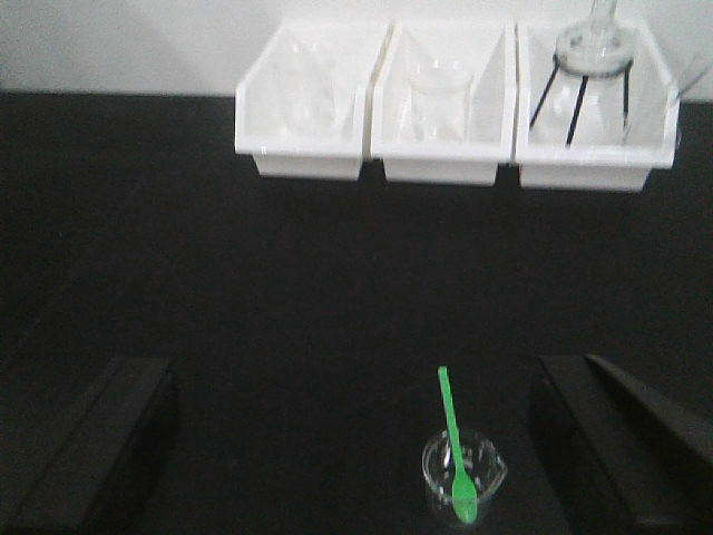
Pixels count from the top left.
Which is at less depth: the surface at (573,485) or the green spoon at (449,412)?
the surface at (573,485)
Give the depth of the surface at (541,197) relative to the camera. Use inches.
approx. 24.5 in
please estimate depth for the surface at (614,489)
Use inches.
approx. 3.0 in
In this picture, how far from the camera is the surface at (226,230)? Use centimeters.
approx. 62.4 cm
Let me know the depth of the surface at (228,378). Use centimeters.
approx. 48.2 cm
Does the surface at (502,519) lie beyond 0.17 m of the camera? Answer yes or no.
yes
